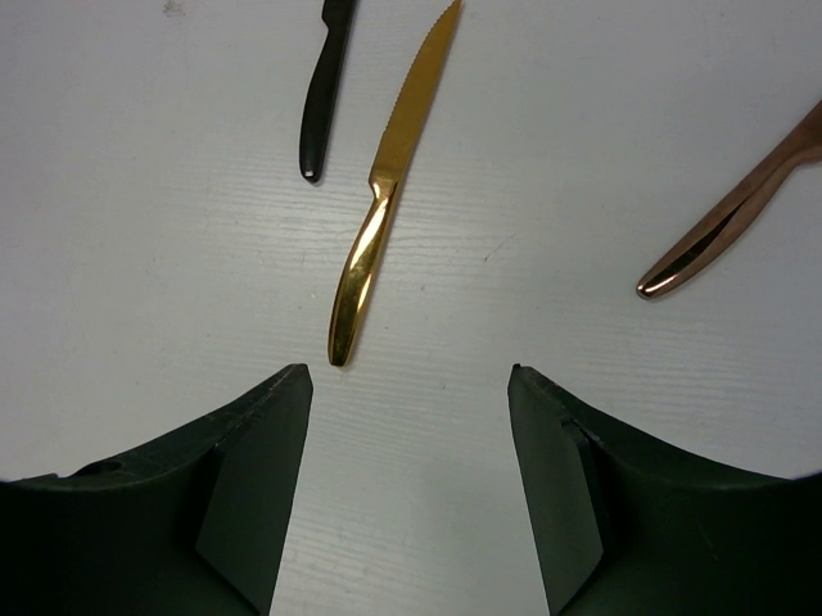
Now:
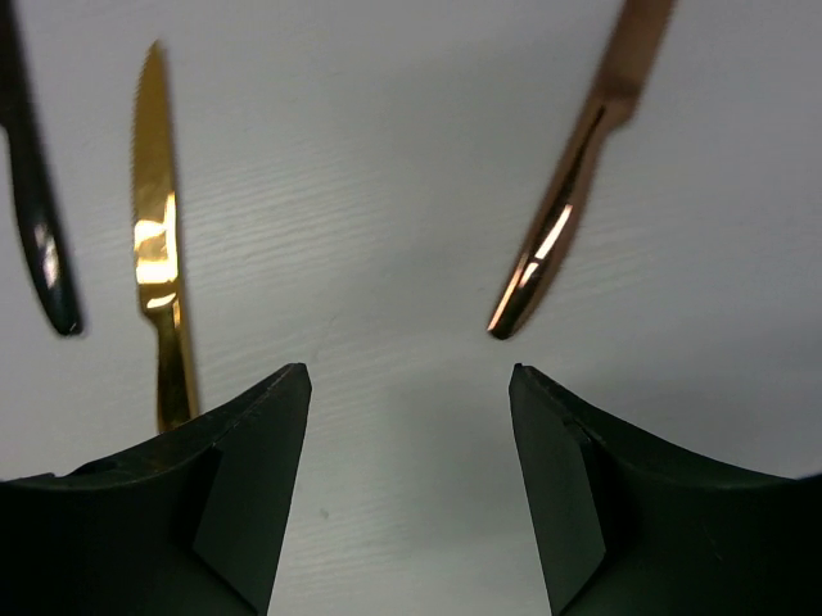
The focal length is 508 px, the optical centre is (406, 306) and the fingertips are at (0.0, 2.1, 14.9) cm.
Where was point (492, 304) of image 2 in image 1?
[648, 270]
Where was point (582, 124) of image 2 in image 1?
[781, 152]
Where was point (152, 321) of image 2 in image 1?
[375, 187]
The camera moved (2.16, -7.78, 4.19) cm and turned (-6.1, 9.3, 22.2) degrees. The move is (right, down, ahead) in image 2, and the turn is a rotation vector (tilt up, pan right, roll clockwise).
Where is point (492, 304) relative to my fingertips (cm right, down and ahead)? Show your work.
Same point in image 1: (648, 270)
Lens distortion: small
Without the rotation = (648, 270) rotated by (6.1, -9.3, -22.2) degrees = (519, 149)
Parallax in y = 149 - 304 = -155 px
Pixels from centre = 149 - 306 = -157 px
Depth = (focal length · move down - pixels from centre · move ahead) / parallax = (508 · (-7.78) - (-157) · 4.19) / (-155) = (-3952.24 - (-657.83)) / (-155) = -3294.41 / (-155) = 21.3 cm
Right of the camera = (x - centre x) · depth / focal length = (492 - 406) · 21.3 / 508 = 3.6 cm
Down from the camera = (y - centre y) · depth / focal length = (304 - 306) · 21.3 / 508 = -0.1 cm
From the fingertips = (right, down, depth) - fingertips = (3.6, -0.1, 21.3) - (0.0, 2.1, 14.9) = (3.6, -2.2, 6.4) cm
Between the fingers? no
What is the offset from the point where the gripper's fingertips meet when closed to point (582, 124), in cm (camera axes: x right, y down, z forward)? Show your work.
Same point in image 1: (781, 152)
Lens distortion: small
Without the rotation = (781, 152) rotated by (6.1, -9.3, -22.2) degrees = (594, -3)
Parallax in y = -3 - 124 = -127 px
Pixels from centre = -3 - 306 = -309 px
Depth = (focal length · move down - pixels from centre · move ahead) / parallax = (508 · (-7.78) - (-309) · 4.19) / (-127) = (-3952.24 - (-1294.71)) / (-127) = -2657.53 / (-127) = 20.9 cm
Right of the camera = (x - centre x) · depth / focal length = (582 - 406) · 20.9 / 508 = 7.2 cm
Down from the camera = (y - centre y) · depth / focal length = (124 - 306) · 20.9 / 508 = -7.5 cm
From the fingertips = (right, down, depth) - fingertips = (7.2, -7.5, 20.9) - (0.0, 2.1, 14.9) = (7.2, -9.6, 6.0) cm
Between the fingers? no
